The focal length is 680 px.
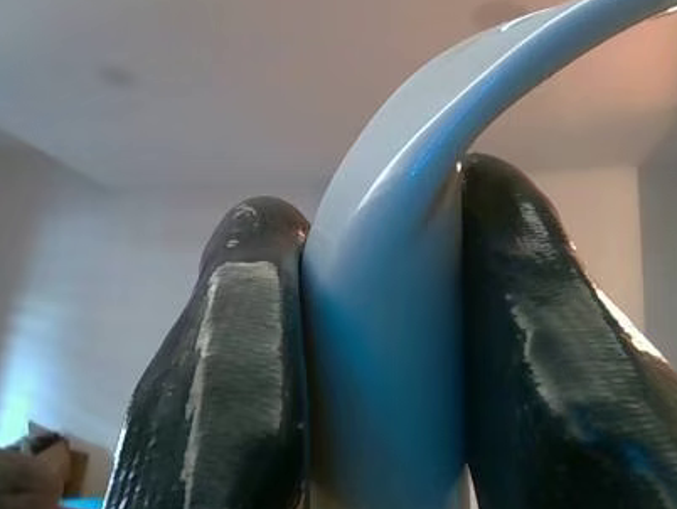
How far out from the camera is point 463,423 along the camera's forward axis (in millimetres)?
78

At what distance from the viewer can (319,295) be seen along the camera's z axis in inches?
3.00

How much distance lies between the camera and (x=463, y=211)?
0.08 m

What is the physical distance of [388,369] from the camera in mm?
76

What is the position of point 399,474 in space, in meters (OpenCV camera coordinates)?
(0.007, 0.025, 0.079)

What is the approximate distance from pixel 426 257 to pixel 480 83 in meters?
0.02

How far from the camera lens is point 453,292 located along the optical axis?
0.08m

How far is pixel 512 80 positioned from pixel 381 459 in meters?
0.04

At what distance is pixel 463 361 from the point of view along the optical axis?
0.250 feet

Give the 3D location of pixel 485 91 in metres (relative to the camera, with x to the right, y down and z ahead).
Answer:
(0.016, -0.018, 0.077)

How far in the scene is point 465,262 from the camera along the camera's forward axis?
0.08 meters

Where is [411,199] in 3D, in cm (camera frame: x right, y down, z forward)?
(0.8, -0.6, 7.4)

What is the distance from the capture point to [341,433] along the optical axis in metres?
0.08

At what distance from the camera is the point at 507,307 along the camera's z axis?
2.67 inches
